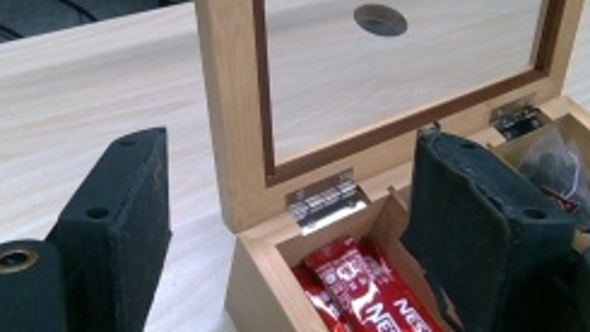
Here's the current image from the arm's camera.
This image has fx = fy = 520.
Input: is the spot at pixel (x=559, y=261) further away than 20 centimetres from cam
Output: No.
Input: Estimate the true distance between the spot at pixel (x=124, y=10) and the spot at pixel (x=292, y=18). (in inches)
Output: 52.9
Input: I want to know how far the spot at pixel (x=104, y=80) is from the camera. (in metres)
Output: 0.374
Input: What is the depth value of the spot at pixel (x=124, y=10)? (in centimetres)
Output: 140.6
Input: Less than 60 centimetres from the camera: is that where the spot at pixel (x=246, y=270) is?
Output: Yes.
